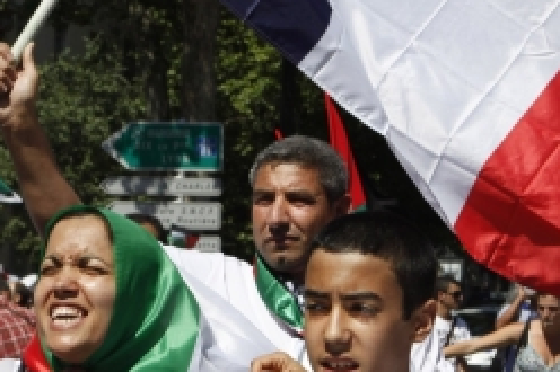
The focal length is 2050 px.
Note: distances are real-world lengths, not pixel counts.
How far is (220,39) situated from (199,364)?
107 ft

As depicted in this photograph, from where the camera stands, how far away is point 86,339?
415cm

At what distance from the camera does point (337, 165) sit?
547 centimetres

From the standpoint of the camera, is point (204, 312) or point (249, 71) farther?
point (249, 71)

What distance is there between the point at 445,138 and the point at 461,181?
132 mm

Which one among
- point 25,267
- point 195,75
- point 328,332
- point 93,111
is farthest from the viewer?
point 25,267

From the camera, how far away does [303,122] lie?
122 ft

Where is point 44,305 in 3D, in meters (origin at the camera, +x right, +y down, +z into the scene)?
(-0.48, 0.24, 4.19)

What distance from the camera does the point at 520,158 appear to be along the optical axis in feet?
18.2

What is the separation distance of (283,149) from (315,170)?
5.4 inches

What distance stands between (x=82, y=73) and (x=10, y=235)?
339 centimetres

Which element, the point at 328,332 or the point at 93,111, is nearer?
the point at 328,332

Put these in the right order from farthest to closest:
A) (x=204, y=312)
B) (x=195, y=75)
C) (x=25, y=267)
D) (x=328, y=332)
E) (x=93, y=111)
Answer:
(x=25, y=267) → (x=93, y=111) → (x=195, y=75) → (x=204, y=312) → (x=328, y=332)

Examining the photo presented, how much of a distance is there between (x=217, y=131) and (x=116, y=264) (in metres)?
12.1

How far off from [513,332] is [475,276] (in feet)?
158

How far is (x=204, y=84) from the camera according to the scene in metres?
25.2

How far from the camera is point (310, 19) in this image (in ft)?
19.0

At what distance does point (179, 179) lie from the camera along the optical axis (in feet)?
52.2

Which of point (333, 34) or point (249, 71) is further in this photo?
point (249, 71)

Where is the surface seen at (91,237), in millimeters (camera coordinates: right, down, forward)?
(-391, 108, 4254)

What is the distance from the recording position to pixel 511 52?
5.70 metres

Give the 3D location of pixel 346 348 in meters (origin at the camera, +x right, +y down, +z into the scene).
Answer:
(0.13, 0.31, 3.92)

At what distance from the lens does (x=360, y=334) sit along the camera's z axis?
3.95 meters
